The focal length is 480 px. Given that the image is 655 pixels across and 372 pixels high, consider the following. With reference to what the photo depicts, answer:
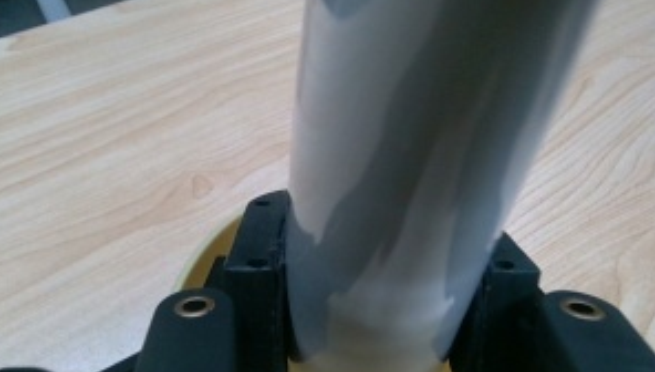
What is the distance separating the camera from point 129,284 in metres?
0.214

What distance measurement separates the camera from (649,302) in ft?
0.752

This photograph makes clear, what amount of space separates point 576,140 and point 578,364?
26.3 centimetres

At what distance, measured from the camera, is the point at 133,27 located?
1.067 ft

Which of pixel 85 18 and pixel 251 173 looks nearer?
pixel 251 173

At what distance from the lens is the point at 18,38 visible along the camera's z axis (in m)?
0.309

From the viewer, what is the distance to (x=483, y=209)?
0.061 m

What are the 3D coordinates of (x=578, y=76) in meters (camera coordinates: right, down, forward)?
(0.168, -0.073, 0.329)

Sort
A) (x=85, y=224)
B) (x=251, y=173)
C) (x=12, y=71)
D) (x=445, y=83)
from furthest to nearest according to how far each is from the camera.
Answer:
(x=12, y=71)
(x=251, y=173)
(x=85, y=224)
(x=445, y=83)

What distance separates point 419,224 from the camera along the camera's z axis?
62 mm

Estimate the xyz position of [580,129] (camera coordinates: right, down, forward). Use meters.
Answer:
(0.154, -0.034, 0.298)

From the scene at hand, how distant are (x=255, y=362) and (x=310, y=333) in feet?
0.036

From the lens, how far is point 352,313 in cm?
7.3

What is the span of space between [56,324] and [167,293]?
0.047 metres

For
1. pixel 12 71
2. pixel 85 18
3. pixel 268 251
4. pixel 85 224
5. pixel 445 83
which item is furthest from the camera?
pixel 85 18

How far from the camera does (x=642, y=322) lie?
223mm

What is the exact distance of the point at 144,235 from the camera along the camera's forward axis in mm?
230

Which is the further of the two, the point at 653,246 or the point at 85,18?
the point at 85,18

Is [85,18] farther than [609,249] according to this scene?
Yes

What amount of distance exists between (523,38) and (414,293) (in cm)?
3.7

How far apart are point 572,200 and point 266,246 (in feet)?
0.749

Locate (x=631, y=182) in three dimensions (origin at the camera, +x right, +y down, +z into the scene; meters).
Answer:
(0.171, -0.002, 0.274)

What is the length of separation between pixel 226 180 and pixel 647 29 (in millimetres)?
335
